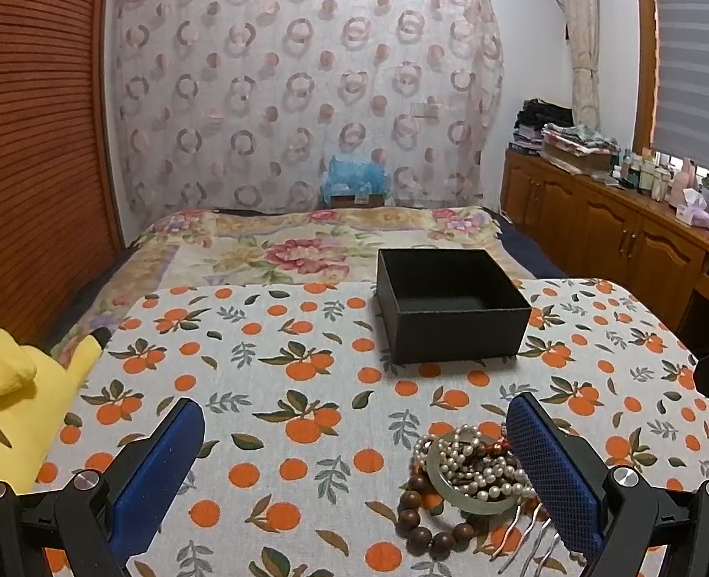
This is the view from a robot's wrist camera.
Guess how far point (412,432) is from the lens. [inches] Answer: About 10.6 in from the camera.
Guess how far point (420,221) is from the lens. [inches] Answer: 58.3 in, roughly.
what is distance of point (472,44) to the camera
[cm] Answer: That's 182.2 cm.
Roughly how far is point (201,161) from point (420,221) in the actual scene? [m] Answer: Close to 1.337 m.
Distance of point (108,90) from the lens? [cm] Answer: Estimated at 161.3 cm.
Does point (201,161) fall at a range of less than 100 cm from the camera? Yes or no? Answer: No
